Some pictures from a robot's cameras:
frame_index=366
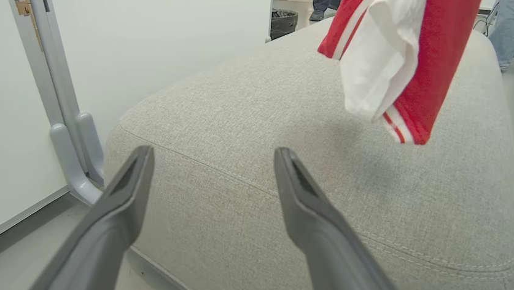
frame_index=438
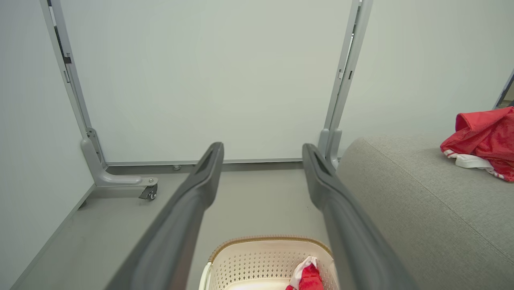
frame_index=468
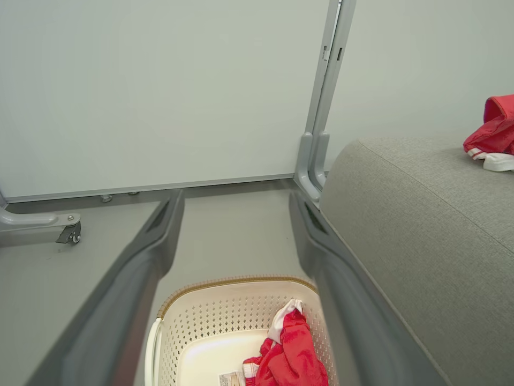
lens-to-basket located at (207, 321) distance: 513 millimetres
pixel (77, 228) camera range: 678 millimetres
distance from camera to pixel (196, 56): 659 millimetres
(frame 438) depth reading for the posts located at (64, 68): 542 millimetres
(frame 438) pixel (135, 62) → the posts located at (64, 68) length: 195 millimetres
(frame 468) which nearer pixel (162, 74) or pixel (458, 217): pixel (458, 217)
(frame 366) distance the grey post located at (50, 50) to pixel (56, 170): 270 millimetres
